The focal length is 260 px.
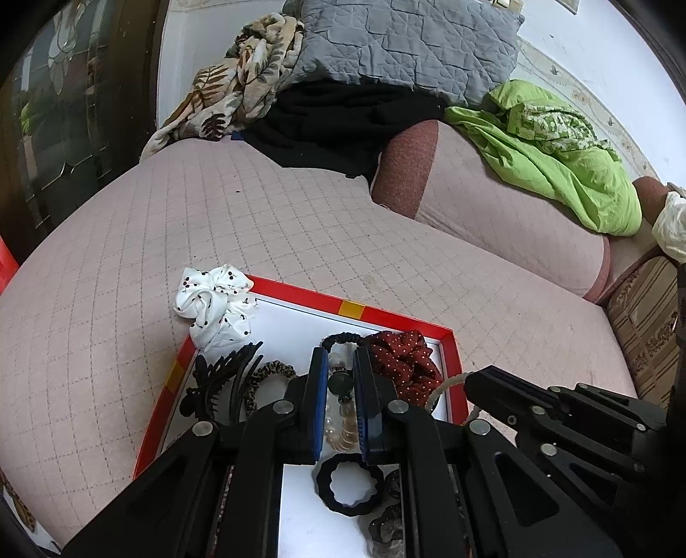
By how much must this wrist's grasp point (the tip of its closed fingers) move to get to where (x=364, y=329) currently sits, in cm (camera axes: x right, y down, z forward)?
(2.5, 1.2, 15.5)

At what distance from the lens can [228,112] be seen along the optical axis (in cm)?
47.4

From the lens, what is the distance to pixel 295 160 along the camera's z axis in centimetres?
50.3

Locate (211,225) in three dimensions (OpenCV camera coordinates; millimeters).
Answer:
(-190, -89, 344)

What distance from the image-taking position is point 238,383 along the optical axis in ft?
0.608

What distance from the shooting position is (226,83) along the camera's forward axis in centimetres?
43.9

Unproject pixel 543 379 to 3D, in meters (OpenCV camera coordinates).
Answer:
(0.315, 0.144, 0.304)

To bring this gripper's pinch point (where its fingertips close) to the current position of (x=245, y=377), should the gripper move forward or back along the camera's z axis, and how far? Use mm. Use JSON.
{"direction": "forward", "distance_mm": 70}

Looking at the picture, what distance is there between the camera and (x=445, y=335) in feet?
0.950

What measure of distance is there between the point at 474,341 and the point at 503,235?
0.336 m

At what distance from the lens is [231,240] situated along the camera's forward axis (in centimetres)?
33.4

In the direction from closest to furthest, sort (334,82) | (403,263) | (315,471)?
(315,471), (403,263), (334,82)

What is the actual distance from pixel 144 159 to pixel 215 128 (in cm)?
21.3

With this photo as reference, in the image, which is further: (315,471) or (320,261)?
(320,261)

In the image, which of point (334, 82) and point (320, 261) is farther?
point (334, 82)

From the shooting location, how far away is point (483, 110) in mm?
476

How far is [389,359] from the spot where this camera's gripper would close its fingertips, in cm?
11.2

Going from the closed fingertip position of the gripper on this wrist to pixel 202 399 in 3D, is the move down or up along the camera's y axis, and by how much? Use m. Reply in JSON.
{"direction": "down", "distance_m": 0.047}

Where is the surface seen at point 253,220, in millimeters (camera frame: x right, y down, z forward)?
(-132, -99, 372)

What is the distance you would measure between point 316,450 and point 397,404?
30 mm

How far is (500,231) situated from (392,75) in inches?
17.55

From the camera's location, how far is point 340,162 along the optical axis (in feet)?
1.785

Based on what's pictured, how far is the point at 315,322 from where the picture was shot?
275 millimetres

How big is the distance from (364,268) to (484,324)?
0.201 metres

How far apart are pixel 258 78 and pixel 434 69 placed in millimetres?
409

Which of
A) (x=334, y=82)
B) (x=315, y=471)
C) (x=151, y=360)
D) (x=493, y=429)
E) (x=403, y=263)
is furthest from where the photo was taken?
(x=334, y=82)
